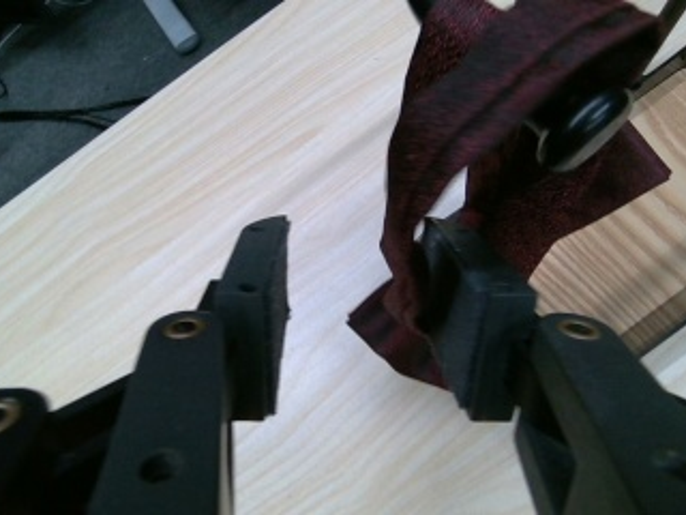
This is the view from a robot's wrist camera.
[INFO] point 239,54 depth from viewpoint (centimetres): 33.8
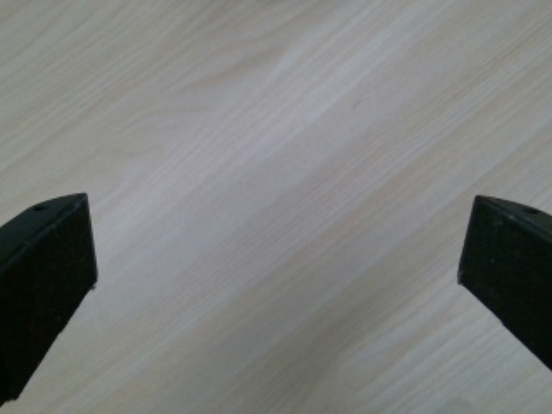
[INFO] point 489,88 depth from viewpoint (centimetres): 21.2
